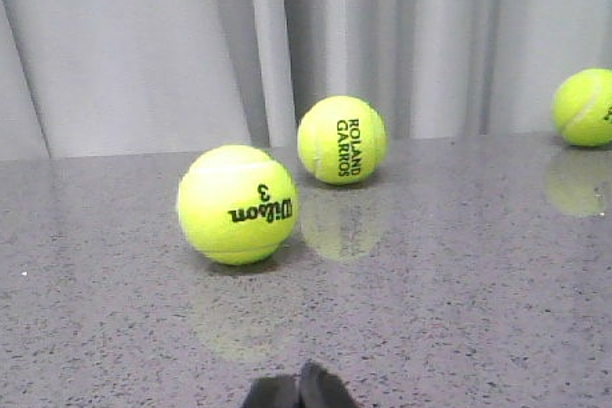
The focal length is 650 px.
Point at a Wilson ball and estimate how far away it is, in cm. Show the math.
Position in the image: (236, 199)
Edge pixels: (188, 169), (283, 240)
Size in the image = √((283 - 188)² + (240 - 169)²) = 119 px
Physical size ≈ 6.6 cm
Distance = focal length × physical size / size in the image = 650 × 6.6 / 119 = 36.1 cm
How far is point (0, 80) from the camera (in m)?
0.611
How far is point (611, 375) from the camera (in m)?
0.266
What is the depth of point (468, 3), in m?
0.603
